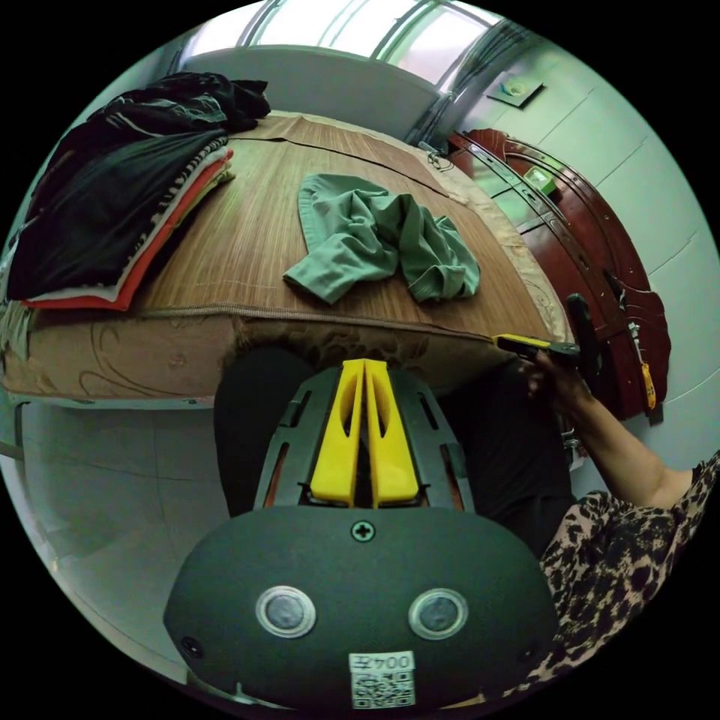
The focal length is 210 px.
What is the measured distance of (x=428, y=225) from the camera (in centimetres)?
34.4

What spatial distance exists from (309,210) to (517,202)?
133.4 cm

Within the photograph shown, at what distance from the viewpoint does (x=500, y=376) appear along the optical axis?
1.503 ft

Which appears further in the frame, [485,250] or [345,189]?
[485,250]

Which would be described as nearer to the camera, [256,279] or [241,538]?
[241,538]

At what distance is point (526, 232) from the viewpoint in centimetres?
81.8

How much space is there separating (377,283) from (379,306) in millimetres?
51

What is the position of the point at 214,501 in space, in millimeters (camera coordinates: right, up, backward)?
(-552, -497, -560)

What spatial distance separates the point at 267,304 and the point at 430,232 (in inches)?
12.79

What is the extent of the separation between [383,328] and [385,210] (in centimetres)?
22.0

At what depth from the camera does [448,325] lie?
0.38m

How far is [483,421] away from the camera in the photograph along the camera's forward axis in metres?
0.43

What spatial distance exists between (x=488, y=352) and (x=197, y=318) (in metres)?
0.54

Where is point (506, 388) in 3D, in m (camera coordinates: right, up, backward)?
(0.327, -0.052, -0.422)

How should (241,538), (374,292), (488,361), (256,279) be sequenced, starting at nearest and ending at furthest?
(241,538), (256,279), (374,292), (488,361)

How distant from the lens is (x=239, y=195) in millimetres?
311

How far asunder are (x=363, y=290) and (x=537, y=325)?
681mm

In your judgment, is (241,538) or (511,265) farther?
(511,265)

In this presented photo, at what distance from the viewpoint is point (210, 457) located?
62.0cm

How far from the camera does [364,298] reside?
32.0 centimetres

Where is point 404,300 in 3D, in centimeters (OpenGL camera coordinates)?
(6.9, 11.4, -35.6)

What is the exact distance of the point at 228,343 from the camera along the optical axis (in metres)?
0.25

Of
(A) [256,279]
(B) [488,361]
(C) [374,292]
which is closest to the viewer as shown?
(A) [256,279]
